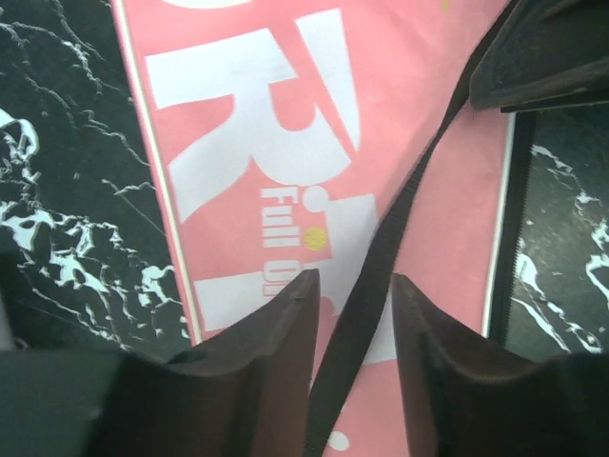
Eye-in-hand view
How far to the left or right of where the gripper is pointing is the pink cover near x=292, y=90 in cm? The horizontal offset in the image from the tool tip to the pink cover is 3.1 centimeters left.
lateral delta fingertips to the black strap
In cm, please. The side offset from the fingertips to the black strap works out to 0.1 centimeters right.
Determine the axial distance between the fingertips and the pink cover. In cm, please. Along the tool axis, the pink cover sits beyond the tool tip by 9.9 centimeters.
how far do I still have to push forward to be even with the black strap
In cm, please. In the pointing direction, the distance still to close between the jaws and the black strap is 1.3 centimeters.
